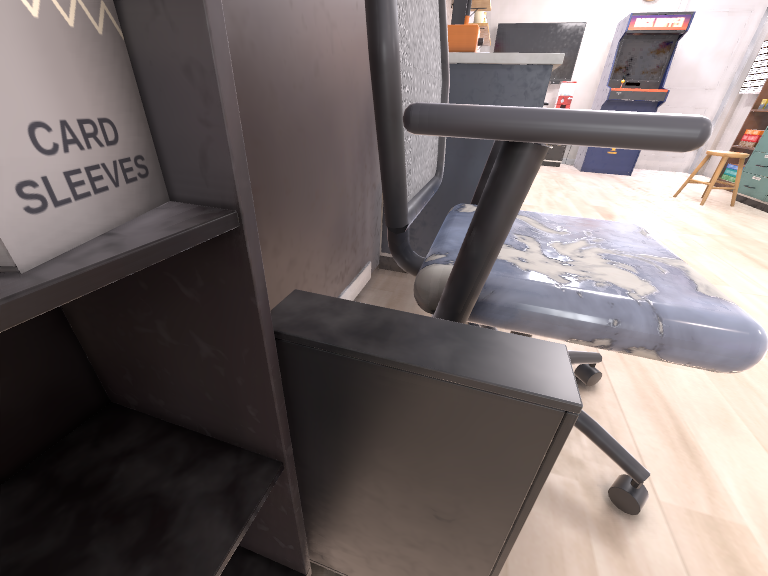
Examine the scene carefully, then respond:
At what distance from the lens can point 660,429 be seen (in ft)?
2.729

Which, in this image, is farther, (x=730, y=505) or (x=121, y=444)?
(x=730, y=505)

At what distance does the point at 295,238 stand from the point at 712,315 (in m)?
0.788

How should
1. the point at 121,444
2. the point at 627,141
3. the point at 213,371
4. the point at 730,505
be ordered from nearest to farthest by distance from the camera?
the point at 627,141
the point at 213,371
the point at 121,444
the point at 730,505

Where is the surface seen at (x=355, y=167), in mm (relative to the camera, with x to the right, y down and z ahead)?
(-98, -415, 1115)

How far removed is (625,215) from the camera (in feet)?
8.567

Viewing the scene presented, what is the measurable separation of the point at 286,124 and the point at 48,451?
66.2 cm

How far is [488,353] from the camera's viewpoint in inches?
11.80

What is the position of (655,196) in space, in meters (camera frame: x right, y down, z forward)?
(2.757, -0.929, 3.288)

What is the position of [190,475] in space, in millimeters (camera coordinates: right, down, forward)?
(-213, 207, 357)

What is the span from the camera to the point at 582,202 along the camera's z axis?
2.935 metres

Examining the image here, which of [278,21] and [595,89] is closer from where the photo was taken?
[278,21]

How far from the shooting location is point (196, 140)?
21.4 centimetres

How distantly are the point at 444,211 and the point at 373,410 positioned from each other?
1152 mm

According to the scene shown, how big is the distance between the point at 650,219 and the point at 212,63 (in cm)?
323.9

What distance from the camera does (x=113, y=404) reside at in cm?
43.4

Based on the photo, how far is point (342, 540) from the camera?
1.592 ft

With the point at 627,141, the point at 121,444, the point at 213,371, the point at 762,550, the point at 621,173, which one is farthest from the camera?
the point at 621,173

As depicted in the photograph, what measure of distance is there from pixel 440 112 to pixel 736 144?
5.441 meters

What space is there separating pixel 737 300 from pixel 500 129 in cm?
187.2

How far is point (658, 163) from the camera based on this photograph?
481.9 cm

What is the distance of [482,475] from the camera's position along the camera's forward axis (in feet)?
1.058
